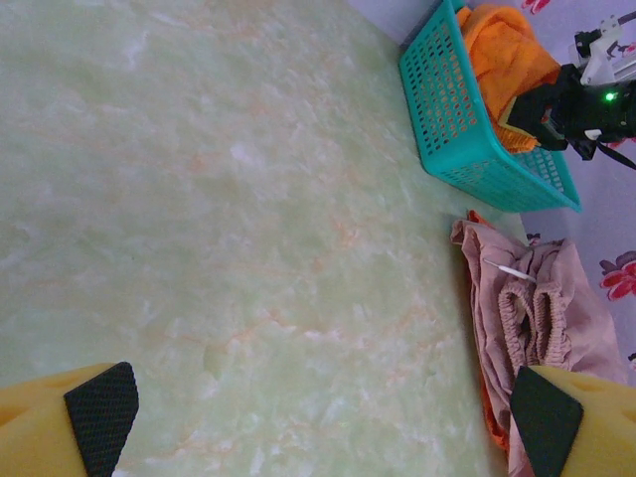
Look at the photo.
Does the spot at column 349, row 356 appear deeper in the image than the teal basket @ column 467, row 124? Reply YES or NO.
NO
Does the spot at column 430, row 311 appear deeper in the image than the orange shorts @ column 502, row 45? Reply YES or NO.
NO
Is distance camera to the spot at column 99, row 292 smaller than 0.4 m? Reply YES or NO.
YES
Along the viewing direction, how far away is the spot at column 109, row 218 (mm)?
219 mm
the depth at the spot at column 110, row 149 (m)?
0.232 m
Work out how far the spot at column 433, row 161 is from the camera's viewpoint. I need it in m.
0.499 m
